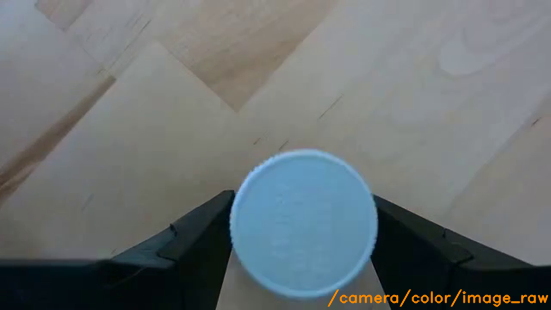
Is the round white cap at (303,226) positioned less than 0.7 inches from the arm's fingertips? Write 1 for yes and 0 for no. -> 0
